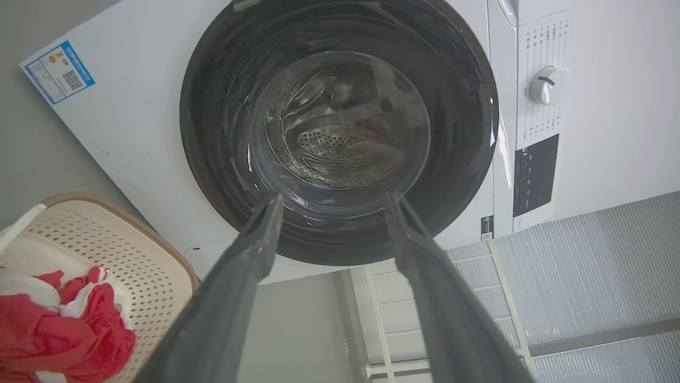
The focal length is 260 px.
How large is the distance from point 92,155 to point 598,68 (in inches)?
35.58

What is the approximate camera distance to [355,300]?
1.998 meters

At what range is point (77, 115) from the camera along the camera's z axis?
1.427 feet

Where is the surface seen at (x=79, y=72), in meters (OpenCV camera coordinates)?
(-0.411, -0.178, 0.396)

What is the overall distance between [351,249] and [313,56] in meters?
0.357

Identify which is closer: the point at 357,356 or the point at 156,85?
the point at 156,85

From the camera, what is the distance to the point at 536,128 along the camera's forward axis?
0.437 m

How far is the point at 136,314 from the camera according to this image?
0.481 m

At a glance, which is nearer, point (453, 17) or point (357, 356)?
point (453, 17)

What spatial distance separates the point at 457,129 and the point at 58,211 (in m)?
0.587

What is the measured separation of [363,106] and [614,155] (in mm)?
512

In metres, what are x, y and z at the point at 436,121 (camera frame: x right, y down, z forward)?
(0.156, -0.100, 0.411)

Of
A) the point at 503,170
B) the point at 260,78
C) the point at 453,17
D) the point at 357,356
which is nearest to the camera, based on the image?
the point at 453,17

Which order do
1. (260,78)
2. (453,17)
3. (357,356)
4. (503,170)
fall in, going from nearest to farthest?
(453,17) < (260,78) < (503,170) < (357,356)

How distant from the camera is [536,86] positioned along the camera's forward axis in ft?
1.276

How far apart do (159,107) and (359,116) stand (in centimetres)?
33.5

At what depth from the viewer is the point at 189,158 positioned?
432 mm

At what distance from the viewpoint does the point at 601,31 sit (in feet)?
1.218

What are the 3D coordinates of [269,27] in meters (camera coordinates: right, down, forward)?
(-0.089, -0.204, 0.336)

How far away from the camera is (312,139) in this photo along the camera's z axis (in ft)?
1.650

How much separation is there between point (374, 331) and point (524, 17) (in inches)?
80.51

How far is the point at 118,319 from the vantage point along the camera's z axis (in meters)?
0.424
